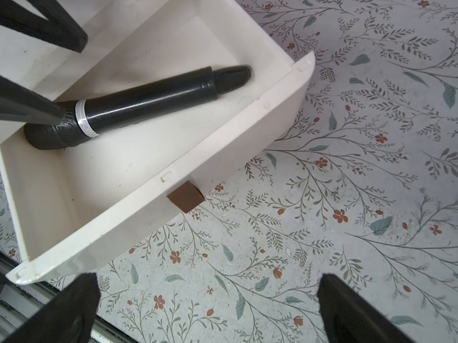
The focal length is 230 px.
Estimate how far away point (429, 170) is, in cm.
31.6
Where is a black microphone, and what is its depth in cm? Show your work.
Pixel: (118, 109)
Edge pixels: (24, 134), (248, 80)
Size in the image = sqrt((248 - 24)^2 + (134 - 80)^2) = 230 px
Real size ≈ 23.1 cm
Depth = focal length * real size / size in the image = 230 * 23.1 / 230 = 23.1 cm
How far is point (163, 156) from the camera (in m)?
0.239
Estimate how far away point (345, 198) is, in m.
0.331
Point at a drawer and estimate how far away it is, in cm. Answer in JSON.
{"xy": [88, 201], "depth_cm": 24.1}
